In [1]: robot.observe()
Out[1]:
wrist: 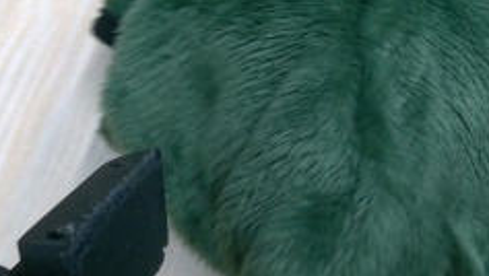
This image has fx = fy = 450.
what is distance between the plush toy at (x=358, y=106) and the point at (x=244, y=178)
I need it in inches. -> 1.3 in
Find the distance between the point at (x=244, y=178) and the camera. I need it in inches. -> 4.4 in
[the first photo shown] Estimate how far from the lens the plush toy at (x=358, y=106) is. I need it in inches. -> 4.3 in
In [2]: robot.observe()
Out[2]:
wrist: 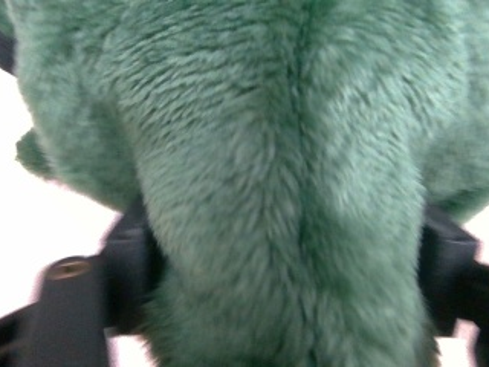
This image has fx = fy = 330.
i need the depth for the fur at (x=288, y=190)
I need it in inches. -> 2.4 in
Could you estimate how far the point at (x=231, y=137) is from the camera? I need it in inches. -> 2.5 in
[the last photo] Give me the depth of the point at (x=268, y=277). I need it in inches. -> 2.5 in
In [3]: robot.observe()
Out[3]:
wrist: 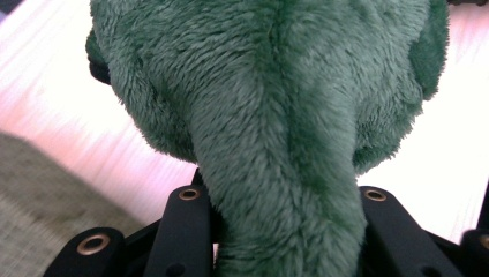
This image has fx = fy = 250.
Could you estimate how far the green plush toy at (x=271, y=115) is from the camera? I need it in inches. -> 2.5 in
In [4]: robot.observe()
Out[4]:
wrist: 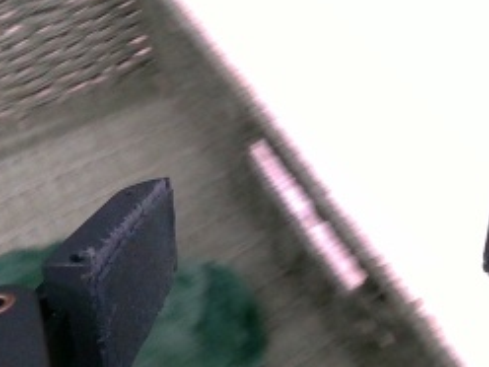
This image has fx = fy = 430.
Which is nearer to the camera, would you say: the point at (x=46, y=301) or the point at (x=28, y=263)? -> The point at (x=46, y=301)
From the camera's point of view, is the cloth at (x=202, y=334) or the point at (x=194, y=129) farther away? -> The point at (x=194, y=129)
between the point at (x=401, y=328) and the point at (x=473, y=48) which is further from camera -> The point at (x=473, y=48)
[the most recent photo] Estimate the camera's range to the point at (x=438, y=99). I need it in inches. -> 12.5 in
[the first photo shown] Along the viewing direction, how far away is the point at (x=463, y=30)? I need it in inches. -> 4.5 in
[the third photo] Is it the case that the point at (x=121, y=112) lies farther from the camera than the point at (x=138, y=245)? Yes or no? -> Yes
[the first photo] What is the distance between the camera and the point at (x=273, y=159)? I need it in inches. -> 4.3 in
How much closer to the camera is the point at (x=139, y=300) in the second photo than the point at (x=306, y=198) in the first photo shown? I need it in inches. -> 1.2 in
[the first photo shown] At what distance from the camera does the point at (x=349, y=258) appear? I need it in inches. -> 3.9 in
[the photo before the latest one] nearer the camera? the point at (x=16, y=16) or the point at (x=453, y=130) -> The point at (x=453, y=130)
